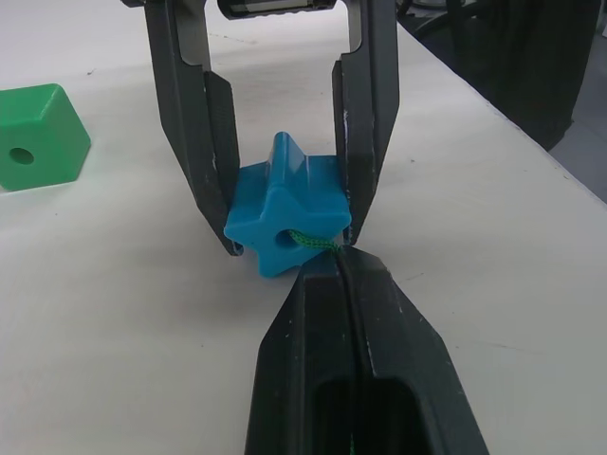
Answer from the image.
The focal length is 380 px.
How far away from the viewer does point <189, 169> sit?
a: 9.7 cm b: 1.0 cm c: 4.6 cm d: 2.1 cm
a
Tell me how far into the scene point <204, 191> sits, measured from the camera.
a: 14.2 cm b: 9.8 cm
b
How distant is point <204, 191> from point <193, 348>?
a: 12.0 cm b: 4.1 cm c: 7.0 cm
b
